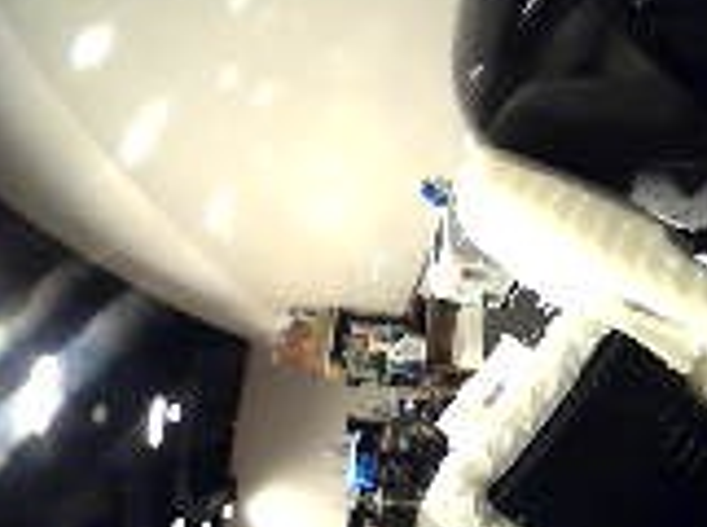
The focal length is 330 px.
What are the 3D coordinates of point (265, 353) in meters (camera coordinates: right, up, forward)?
(-1.699, -1.690, 6.234)

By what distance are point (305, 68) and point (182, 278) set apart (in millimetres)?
2628

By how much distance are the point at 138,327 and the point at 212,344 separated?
1.66 m

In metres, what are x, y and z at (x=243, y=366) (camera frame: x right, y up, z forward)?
(-2.146, -1.951, 6.214)

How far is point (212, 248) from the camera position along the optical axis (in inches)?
67.87

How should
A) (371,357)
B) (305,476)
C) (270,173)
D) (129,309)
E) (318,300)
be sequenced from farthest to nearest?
(305,476), (129,309), (318,300), (371,357), (270,173)

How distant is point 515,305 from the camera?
0.71m

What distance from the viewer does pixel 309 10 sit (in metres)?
0.56

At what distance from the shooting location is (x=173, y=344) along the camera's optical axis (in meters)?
4.44

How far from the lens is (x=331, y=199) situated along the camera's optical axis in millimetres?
1165

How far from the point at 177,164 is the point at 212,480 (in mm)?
6071

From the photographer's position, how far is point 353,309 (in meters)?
2.24

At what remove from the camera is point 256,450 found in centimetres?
562.2

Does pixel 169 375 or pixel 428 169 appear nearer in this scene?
pixel 428 169

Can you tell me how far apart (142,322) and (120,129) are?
11.990 feet

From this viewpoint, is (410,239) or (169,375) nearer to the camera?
(410,239)

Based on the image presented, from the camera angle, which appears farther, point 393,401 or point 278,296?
point 393,401

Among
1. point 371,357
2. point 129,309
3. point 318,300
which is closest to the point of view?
point 371,357

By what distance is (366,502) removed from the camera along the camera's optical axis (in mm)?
5097

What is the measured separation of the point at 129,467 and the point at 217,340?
2.47m

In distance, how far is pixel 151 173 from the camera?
122.2 cm

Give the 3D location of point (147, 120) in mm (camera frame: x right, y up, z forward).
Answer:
(-668, 449, 943)

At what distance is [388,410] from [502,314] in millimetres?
5393
